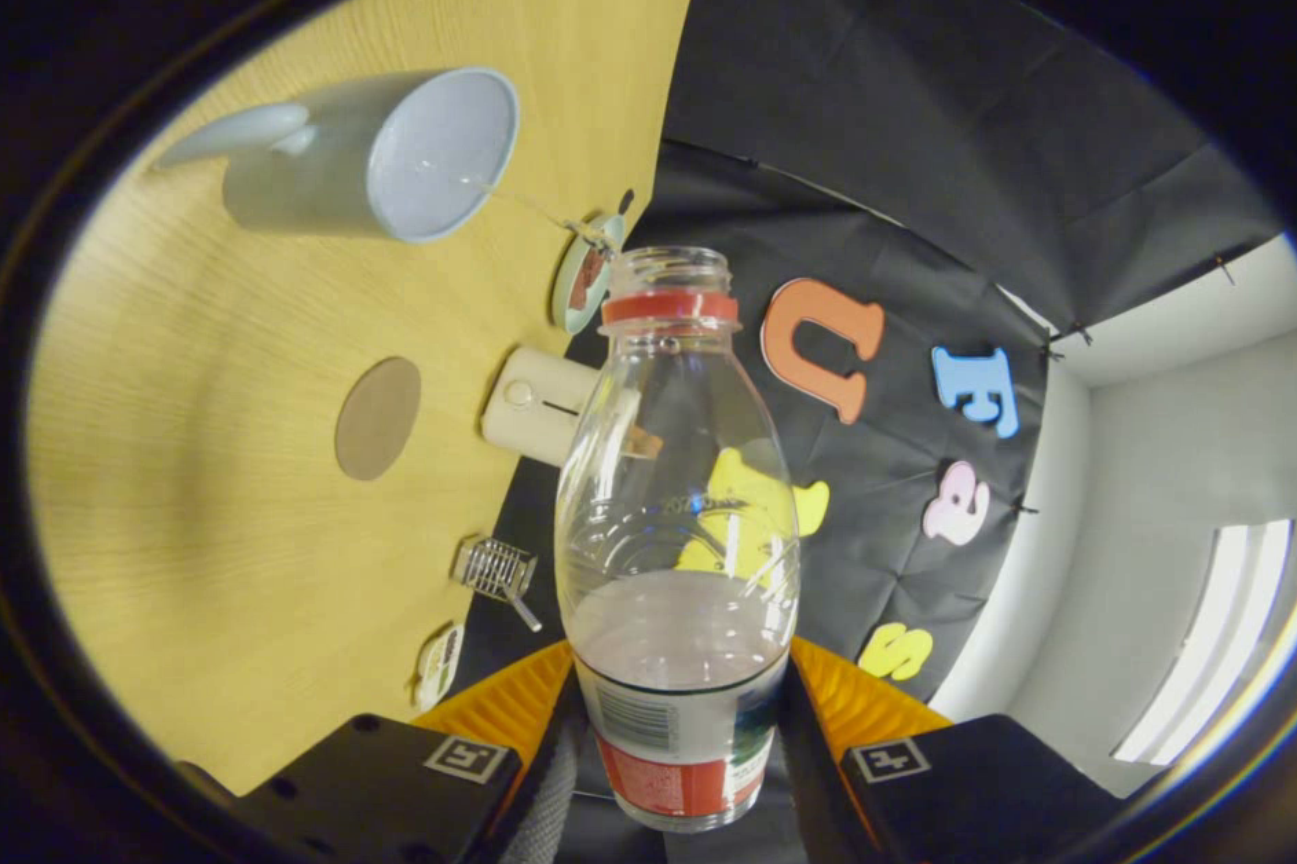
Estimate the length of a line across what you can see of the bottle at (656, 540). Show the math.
True size ≈ 5.6 cm
Opposite edges: (556, 540), (798, 540)
Size in pixels = 798 - 556 = 242 px
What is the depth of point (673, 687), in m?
0.09
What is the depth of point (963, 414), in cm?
107.5
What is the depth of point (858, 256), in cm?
94.1
